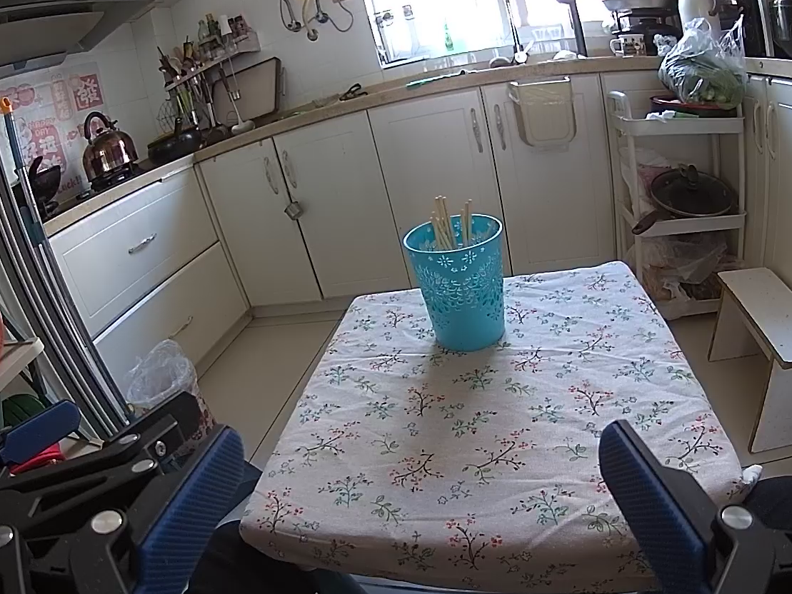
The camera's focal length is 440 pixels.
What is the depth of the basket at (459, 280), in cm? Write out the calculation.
Actual span ≈ 10.5 cm
Edge pixels: (421, 291), (501, 278)
Span in the image = sqrt((501 - 421)^2 + (291 - 278)^2) = 81 px
Depth = focal length * actual span / span in the image = 440 * 10.5 / 81 = 57.0 cm
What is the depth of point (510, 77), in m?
1.150
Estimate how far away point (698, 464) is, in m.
0.331
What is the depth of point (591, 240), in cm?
135.4
